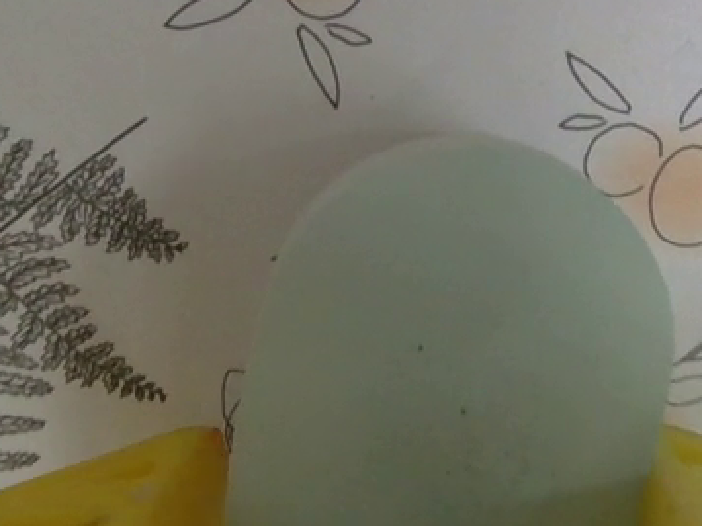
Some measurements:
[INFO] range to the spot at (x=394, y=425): 7 cm
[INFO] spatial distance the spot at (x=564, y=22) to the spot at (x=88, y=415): 8 cm
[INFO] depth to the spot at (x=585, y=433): 7 cm
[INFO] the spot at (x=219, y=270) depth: 10 cm
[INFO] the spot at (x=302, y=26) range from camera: 9 cm
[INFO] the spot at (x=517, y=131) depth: 9 cm
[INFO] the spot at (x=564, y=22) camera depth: 9 cm
